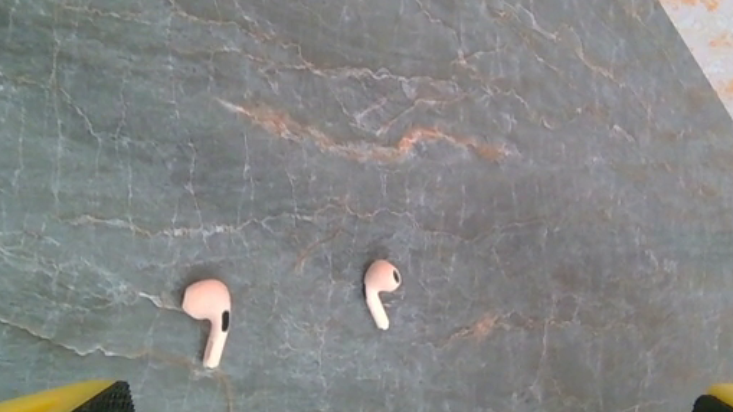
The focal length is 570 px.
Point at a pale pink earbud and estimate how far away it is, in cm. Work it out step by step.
Location: (205, 300)
Edges: (198, 281), (223, 346)
Size in pixels = √((223 − 198)² + (346 − 281)²) = 70 px
True size ≈ 2.5 cm
Distance = focal length × true size ÷ size in pixels = 570 × 2.5 ÷ 70 = 20.4 cm
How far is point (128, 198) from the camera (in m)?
0.198
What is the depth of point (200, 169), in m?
0.216
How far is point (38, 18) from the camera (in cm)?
18.3
